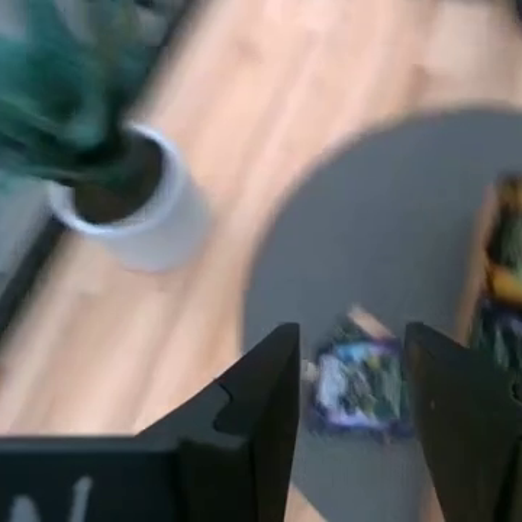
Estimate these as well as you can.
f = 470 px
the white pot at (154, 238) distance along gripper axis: 23.2 cm
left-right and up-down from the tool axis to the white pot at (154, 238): 12.6 cm to the left; 4.3 cm down
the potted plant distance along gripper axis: 17.9 cm
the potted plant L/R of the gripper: Left
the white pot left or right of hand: Left
